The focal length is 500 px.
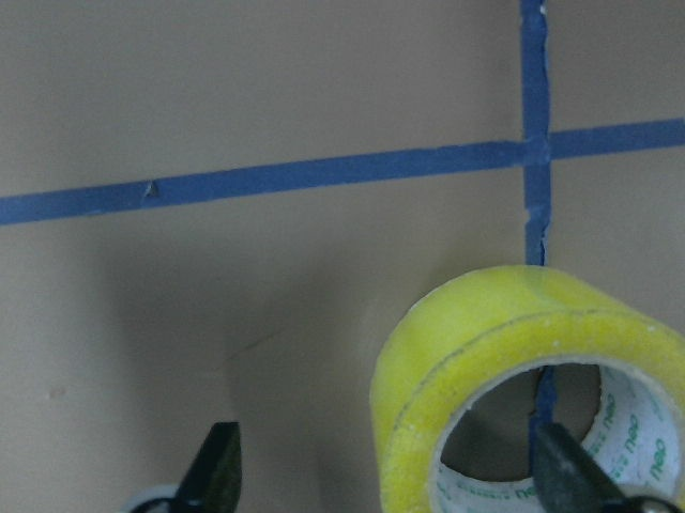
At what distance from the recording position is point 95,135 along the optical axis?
173 millimetres

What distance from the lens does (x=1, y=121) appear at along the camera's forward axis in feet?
0.561

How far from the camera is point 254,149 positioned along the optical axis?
0.176 metres

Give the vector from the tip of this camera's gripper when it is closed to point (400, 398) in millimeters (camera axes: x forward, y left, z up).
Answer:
(-5, -5, 14)

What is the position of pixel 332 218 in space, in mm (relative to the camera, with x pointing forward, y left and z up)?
(182, 5, 15)

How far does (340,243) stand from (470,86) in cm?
7.2

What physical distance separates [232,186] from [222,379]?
0.076m

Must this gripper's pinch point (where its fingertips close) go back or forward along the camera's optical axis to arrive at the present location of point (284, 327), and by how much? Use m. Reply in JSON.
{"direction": "forward", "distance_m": 0.031}

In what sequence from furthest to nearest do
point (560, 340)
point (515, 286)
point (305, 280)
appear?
1. point (305, 280)
2. point (515, 286)
3. point (560, 340)

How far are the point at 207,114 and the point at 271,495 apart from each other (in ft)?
0.506

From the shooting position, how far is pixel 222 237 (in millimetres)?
182

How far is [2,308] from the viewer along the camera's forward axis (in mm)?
186

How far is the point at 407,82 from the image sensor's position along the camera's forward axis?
0.173 meters

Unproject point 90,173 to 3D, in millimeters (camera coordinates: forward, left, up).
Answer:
(176, 90, 30)

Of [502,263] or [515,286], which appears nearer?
[515,286]

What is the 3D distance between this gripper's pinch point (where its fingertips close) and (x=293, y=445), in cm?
5.7

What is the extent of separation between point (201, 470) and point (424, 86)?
13.8 centimetres

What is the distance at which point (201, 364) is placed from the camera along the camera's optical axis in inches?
7.61

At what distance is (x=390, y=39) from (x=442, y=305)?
0.307 feet

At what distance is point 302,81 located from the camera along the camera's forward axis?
0.171 metres

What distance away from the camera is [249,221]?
0.181 metres

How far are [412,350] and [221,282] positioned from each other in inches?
2.95

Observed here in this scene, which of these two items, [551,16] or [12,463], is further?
[12,463]

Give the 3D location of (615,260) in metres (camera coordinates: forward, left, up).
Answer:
(0.190, -0.104, -0.001)

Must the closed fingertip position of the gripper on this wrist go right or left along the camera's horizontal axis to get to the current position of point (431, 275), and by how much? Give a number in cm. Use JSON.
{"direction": "right", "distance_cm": 2.0}

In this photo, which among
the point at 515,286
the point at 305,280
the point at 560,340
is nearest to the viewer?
the point at 560,340

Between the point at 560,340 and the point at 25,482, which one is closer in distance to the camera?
the point at 560,340
